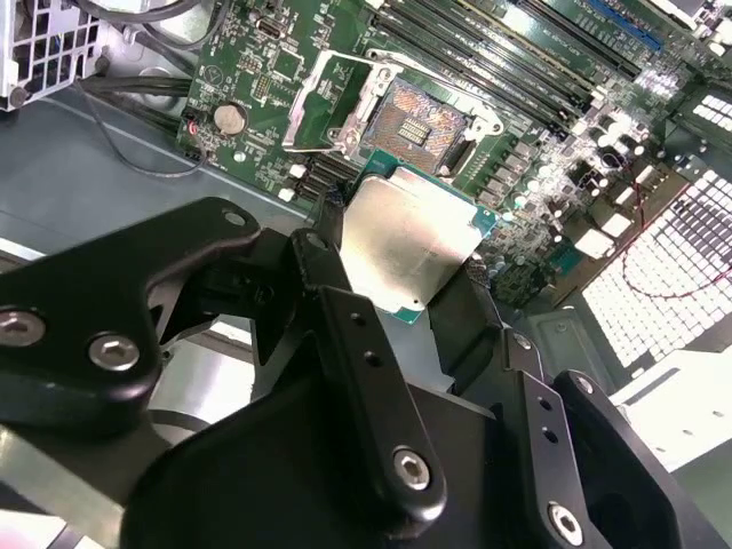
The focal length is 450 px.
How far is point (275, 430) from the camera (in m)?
0.07
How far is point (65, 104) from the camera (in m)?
0.29
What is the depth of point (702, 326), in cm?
24.1
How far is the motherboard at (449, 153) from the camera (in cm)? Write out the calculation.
Physical span ~ 32.4 cm
Opposite edges: (189, 153), (666, 153)
Apparent span = 666 - 189 = 477 px
Distance = focal length * physical span / apparent span = 450 * 32.4 / 477 = 30.6 cm
